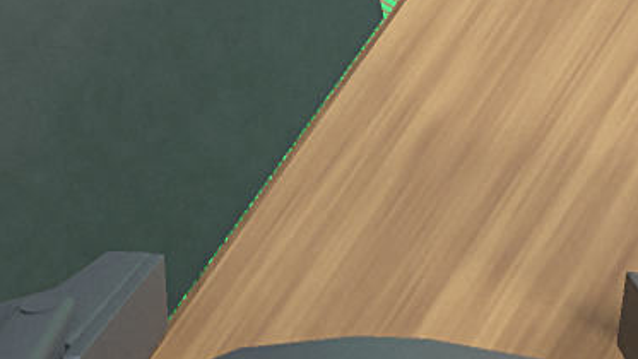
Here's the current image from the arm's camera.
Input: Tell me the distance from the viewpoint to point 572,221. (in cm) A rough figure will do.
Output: 12
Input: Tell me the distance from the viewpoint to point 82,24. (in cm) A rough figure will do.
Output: 57
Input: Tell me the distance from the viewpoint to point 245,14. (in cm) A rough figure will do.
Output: 76
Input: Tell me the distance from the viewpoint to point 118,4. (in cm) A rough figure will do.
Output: 59
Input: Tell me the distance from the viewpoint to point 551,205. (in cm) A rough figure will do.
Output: 12
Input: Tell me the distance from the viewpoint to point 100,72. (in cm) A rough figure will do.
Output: 62
